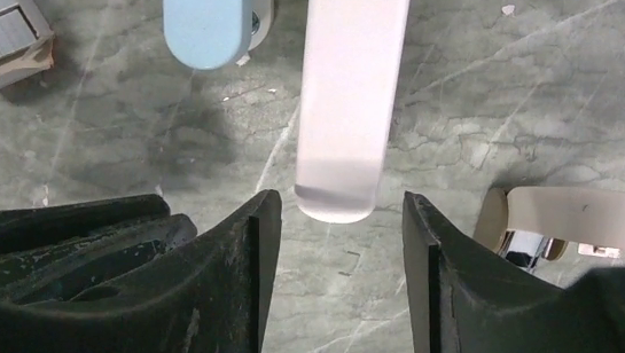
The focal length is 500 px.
**What's the depth to the surface at (16, 298), in centimetres? A rough figure will do.**
12 cm

**Give the pixel coordinates of a stapler.**
(352, 42)

